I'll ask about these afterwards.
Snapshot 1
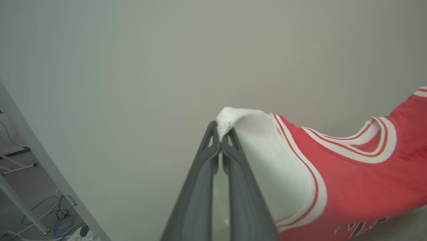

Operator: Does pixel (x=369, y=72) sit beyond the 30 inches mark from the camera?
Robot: no
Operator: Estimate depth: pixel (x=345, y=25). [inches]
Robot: 13.9
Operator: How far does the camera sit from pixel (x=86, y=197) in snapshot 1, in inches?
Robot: 15.0
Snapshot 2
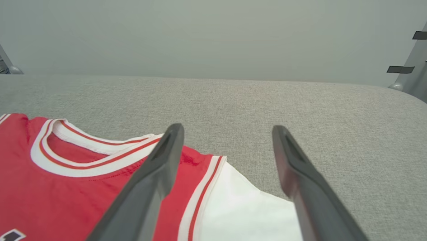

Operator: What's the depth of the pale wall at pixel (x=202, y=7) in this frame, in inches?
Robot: 20.2
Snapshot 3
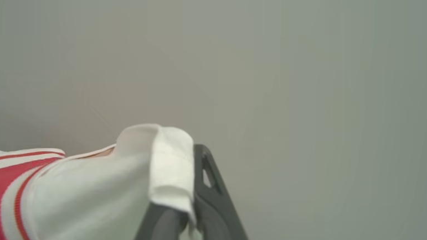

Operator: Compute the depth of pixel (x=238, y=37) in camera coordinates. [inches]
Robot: 12.6
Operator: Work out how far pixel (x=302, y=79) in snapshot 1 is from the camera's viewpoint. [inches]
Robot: 14.8
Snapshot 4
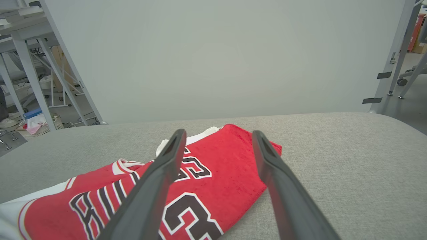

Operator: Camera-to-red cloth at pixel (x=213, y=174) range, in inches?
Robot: 8.5
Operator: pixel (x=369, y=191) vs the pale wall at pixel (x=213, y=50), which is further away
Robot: pale wall at pixel (x=213, y=50)
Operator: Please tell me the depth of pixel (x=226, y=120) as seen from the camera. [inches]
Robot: 17.2
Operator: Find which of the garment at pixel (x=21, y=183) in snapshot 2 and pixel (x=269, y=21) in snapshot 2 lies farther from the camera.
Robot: pixel (x=269, y=21) in snapshot 2
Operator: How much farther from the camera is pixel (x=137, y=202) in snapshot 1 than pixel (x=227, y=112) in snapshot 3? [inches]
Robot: 2.1
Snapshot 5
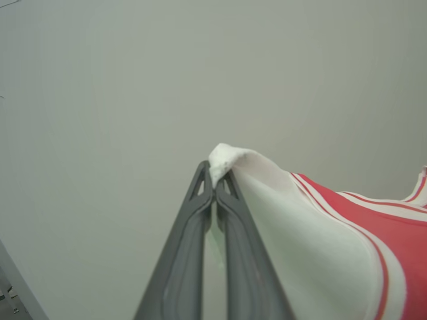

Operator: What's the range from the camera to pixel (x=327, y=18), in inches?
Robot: 17.5
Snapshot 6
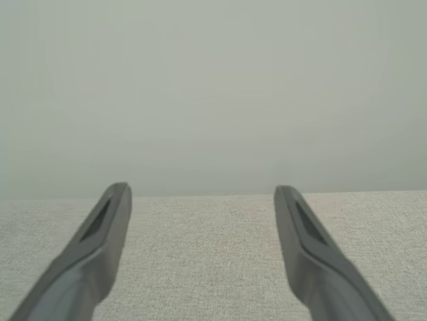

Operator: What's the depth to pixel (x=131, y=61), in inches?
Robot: 25.3
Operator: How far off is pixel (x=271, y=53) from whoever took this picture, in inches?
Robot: 24.1
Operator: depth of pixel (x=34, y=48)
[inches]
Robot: 25.7
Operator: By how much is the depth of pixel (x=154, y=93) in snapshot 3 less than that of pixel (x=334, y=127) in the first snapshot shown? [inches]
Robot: 3.1
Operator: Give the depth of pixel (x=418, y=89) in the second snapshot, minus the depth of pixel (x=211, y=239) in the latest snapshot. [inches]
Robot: 26.5
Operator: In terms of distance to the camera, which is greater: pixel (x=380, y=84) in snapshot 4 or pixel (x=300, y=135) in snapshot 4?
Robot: pixel (x=380, y=84) in snapshot 4
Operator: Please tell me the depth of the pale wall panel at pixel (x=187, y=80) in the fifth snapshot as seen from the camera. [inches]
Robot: 15.0
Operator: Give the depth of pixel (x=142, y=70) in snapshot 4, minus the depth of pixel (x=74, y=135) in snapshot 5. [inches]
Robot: 11.6
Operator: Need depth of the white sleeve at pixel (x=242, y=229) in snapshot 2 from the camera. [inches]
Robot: 7.3
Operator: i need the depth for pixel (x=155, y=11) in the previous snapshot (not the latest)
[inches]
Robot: 14.2
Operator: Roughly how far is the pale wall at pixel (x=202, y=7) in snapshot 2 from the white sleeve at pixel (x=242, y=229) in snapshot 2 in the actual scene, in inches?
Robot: 19.1
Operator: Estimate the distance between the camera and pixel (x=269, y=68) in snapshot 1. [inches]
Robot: 14.0
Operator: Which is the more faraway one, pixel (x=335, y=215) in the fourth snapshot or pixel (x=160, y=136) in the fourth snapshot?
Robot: pixel (x=160, y=136) in the fourth snapshot
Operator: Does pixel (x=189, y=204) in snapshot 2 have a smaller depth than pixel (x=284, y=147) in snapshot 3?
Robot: yes
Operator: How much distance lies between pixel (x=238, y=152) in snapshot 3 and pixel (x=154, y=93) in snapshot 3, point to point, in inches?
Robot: 5.5
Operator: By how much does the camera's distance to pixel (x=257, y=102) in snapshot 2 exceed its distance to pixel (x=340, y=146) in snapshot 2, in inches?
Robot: 2.9
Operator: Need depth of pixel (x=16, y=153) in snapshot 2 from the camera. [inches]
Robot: 9.6
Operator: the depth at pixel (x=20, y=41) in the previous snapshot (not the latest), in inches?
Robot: 12.4
